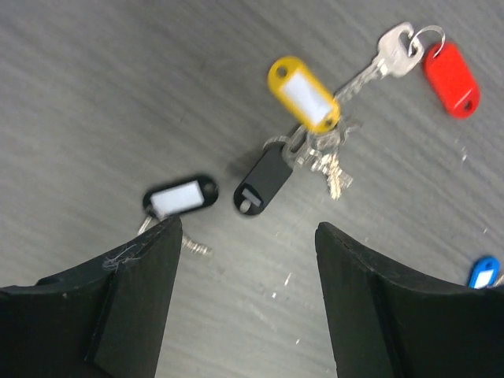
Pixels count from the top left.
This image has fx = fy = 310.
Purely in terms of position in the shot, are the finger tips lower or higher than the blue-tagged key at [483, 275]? Higher
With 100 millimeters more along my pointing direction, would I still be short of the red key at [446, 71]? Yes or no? No
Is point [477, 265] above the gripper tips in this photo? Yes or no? No
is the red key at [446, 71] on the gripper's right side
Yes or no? Yes
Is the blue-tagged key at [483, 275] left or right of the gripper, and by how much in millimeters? Right: 180 millimeters
